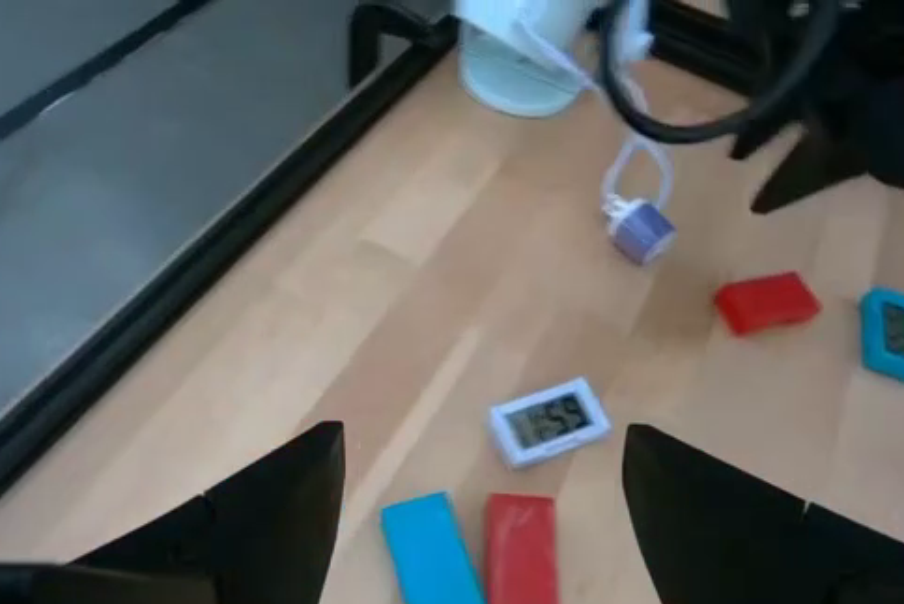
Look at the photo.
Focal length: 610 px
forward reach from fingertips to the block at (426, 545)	14.9 centimeters.
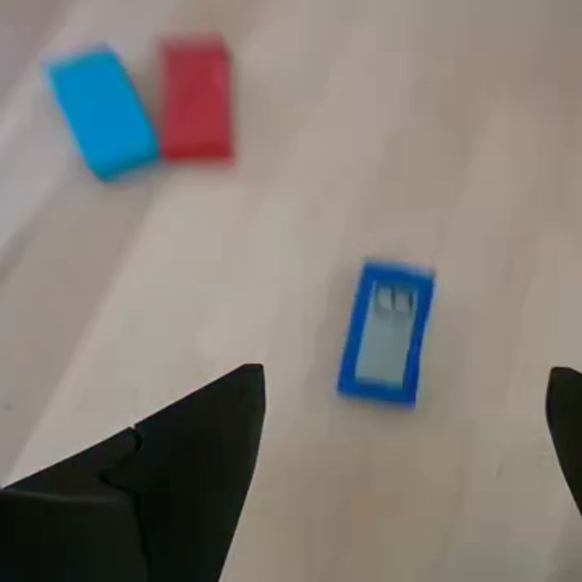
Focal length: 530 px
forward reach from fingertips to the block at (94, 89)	18.0 centimeters.
